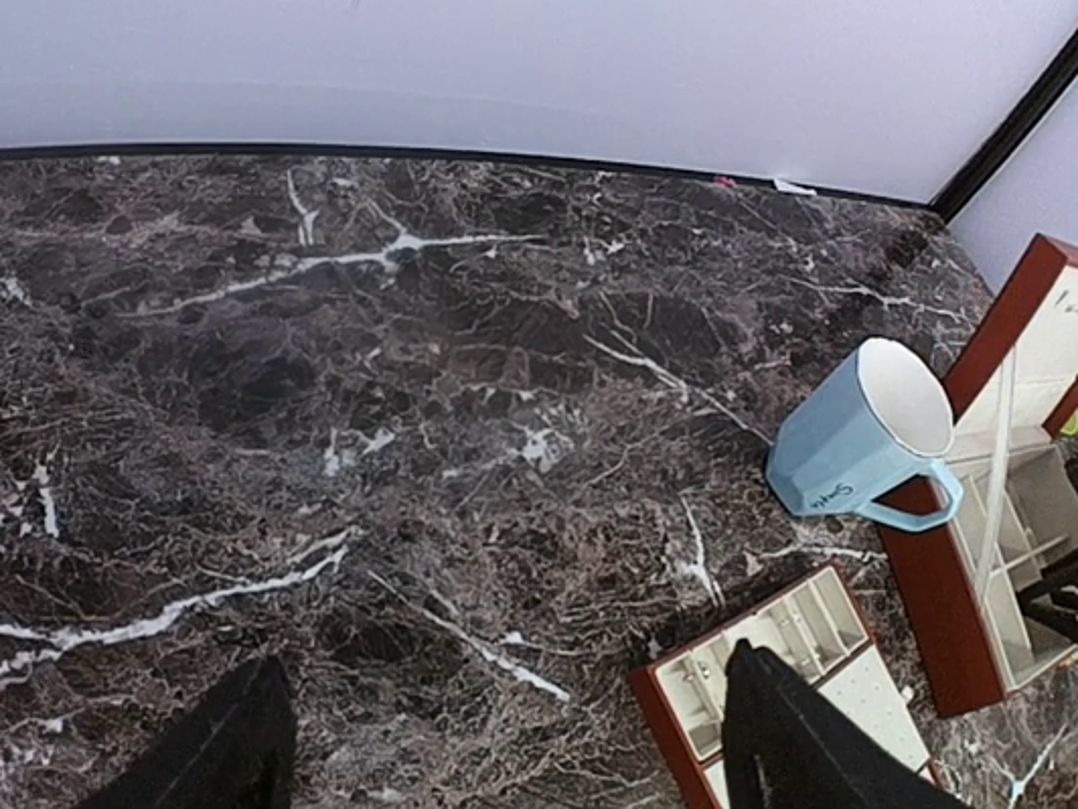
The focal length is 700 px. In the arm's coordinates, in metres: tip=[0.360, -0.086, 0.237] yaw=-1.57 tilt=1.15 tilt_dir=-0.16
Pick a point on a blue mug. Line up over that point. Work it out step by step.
Blue mug: pixel (872, 428)
Where the gripper would land: (338, 767)
Offset right in the image ~ 0.250 m
Offset up in the image ~ 0.156 m
Image right, in the arm's axes = (cos(yaw), sin(yaw)) = (cos(-1.57), sin(-1.57)) = (0.001, -1.000)
Image up, in the arm's axes = (-sin(yaw), cos(yaw)) = (1.000, 0.001)
Move = offset right * image right + offset up * image up = 0.250 * (0.001, -1.000) + 0.156 * (1.000, 0.001) = (0.156, -0.250) m
New position = tip + move = (0.360, -0.086) + (0.156, -0.250) = (0.516, -0.336) m
Length of the move = sqrt(0.156**2 + (-0.250)**2) = 0.295 m
Lined up already (within 0.02 m)? 0.295 >= 0.02, so no
